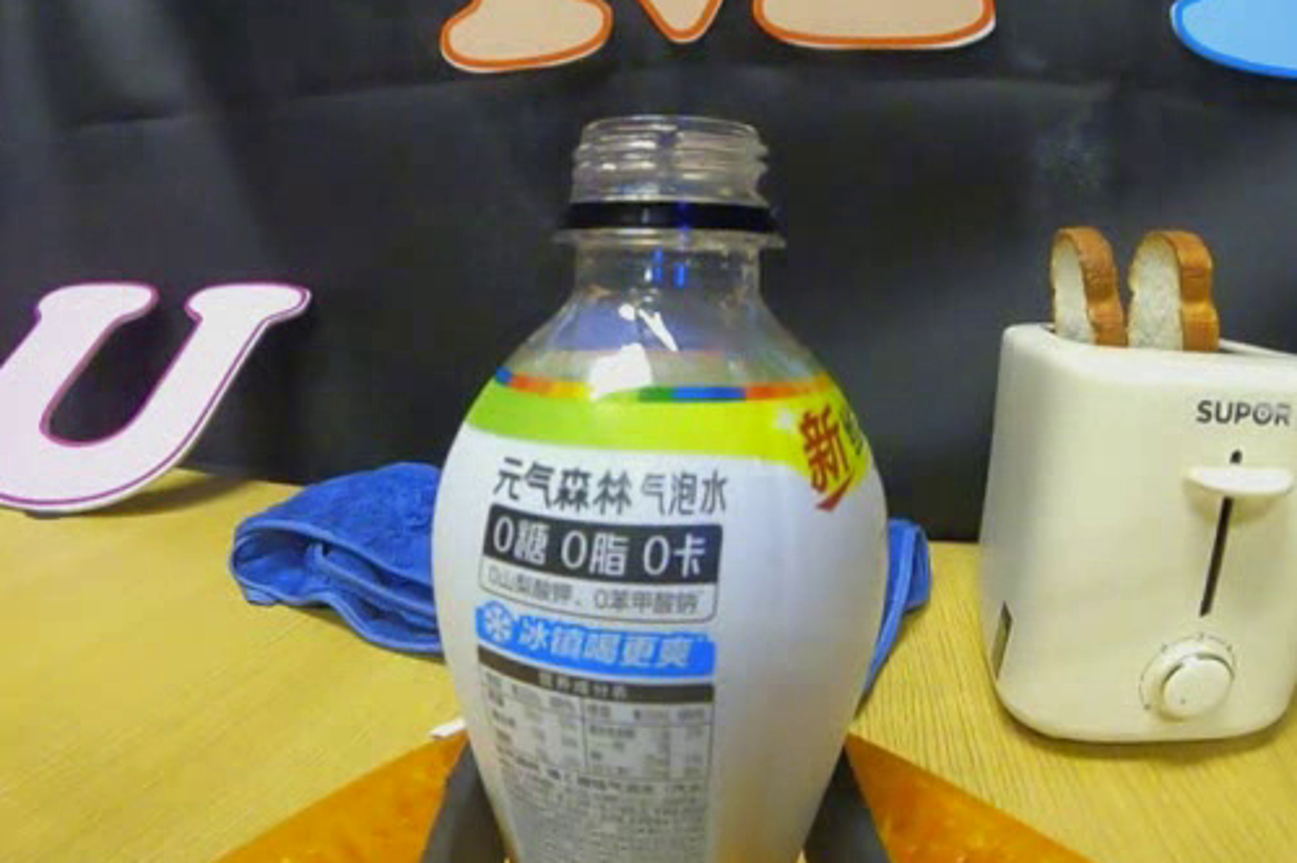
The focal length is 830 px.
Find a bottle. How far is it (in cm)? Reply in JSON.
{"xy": [656, 510], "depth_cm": 9.4}
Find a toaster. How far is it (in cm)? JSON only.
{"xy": [1212, 557], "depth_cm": 23.5}
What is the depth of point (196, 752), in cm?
24.7
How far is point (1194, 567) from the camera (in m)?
0.238
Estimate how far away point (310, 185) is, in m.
0.588
